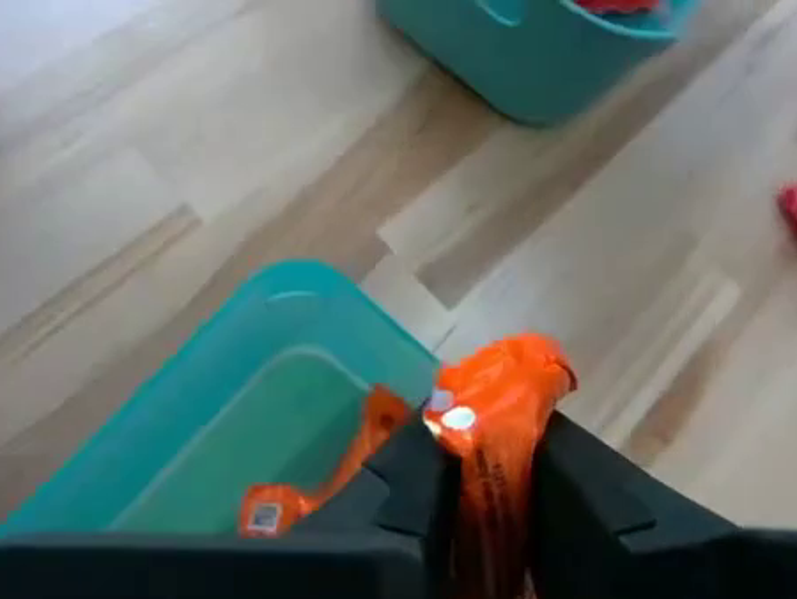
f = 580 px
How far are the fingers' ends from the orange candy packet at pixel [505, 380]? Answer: 2.5cm.
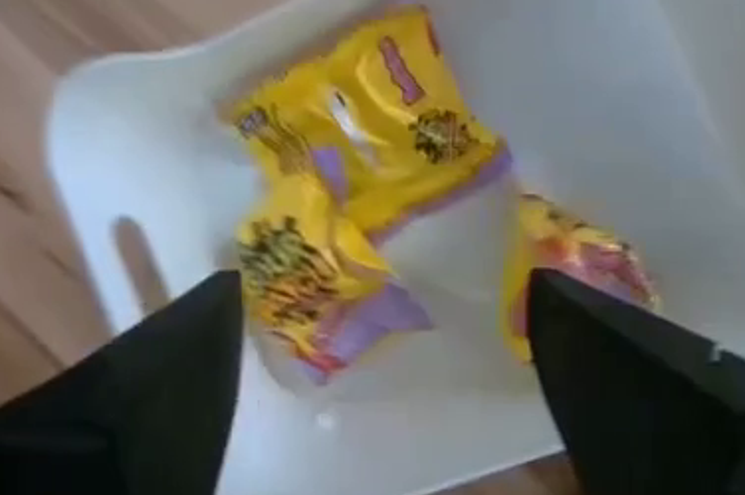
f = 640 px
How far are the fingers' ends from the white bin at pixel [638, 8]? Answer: 16.6cm.
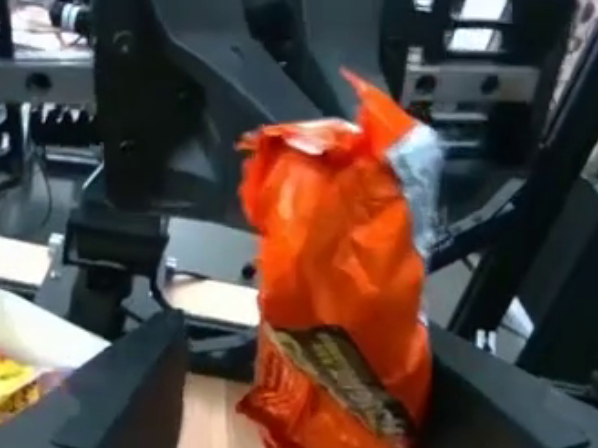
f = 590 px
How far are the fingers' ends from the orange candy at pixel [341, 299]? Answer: 4.1cm.
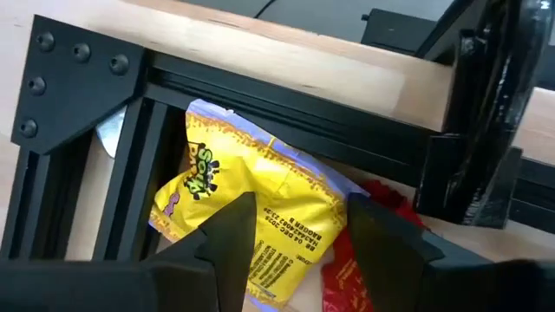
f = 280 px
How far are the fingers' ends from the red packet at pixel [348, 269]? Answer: 2.9cm.
